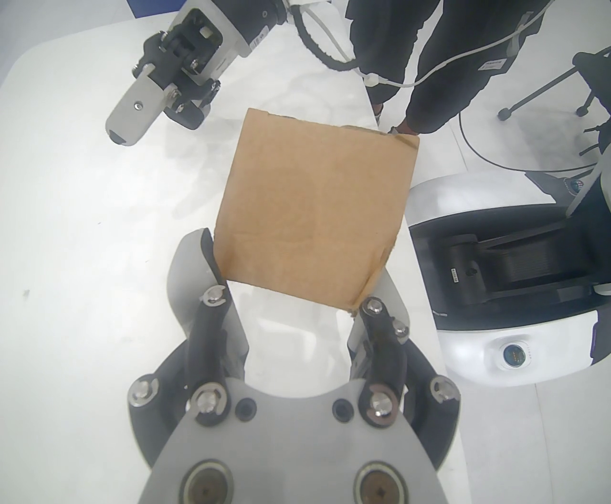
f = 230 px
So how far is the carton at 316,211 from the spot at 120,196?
27 cm or so.
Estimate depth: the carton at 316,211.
Close to 10 cm.
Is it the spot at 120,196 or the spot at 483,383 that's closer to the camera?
The closer one is the spot at 120,196.
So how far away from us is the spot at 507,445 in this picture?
Looks like 75 cm.
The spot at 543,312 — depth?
Close to 50 cm.
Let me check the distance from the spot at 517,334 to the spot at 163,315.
Around 69 cm.
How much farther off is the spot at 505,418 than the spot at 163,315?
It's 56 cm farther away.
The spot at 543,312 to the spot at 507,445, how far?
It comes to 66 cm.
